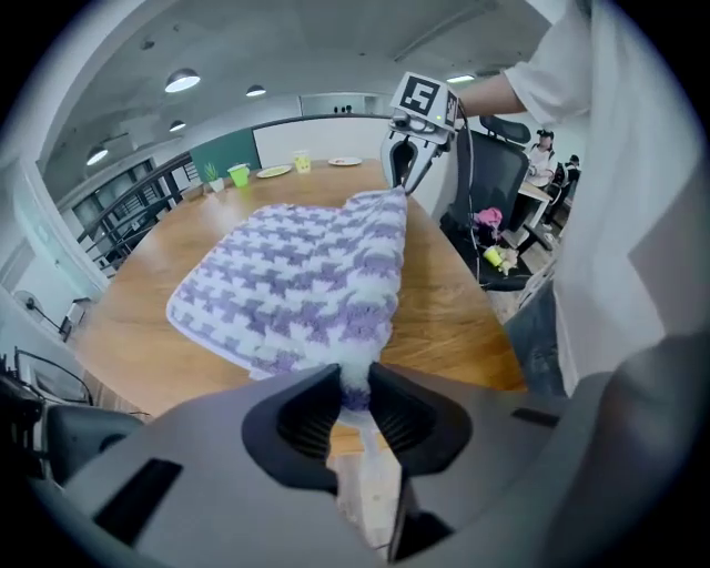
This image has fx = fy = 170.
Please report the distance between the lens and the spot at (327, 271). Report lengths in cm. No need to be exact. Digits only.
=> 25
I wonder if the spot at (384, 356) is further away from the camera than the spot at (314, 304). Reply YES or NO.
=> NO
depth of the spot at (263, 314)
Report lengths in cm. No need to be exact. Digits only.
=> 21
Guess how far the spot at (294, 283) is from the lens. Report lengths in cm. No need to be exact. Digits only.
=> 24
what depth is the spot at (205, 326) at
Report lengths in cm. No need to be exact. Digits only.
=> 19
i need the depth for the spot at (378, 381)
Report lengths in cm. No need to be exact. Digits only.
=> 9
dist the spot at (378, 381) to the spot at (327, 271), in cm? No need to be exact. Digits only.
=> 19
